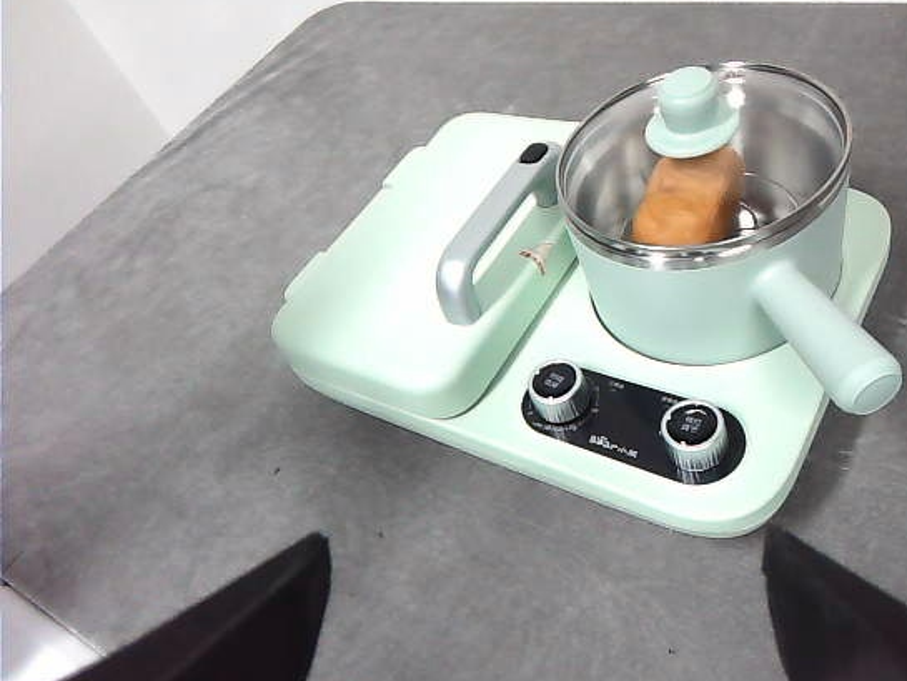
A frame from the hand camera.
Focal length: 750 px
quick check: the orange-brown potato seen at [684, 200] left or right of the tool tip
right
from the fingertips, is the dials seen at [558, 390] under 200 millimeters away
no
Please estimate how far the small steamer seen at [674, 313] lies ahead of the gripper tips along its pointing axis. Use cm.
27.9 centimeters
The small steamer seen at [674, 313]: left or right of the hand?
right
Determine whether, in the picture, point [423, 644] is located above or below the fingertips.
below
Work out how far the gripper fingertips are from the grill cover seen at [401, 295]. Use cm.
38.4 centimeters
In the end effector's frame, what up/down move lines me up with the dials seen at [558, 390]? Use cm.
8.9 centimeters down
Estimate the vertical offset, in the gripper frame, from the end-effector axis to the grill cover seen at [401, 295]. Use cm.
5.5 centimeters down
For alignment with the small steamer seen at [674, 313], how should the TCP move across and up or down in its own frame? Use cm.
6.8 centimeters to the right / 4.1 centimeters down
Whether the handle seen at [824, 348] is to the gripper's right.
yes
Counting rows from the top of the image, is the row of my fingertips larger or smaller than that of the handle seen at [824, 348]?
larger
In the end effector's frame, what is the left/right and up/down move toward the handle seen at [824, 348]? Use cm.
12.5 centimeters to the right / 3.9 centimeters down
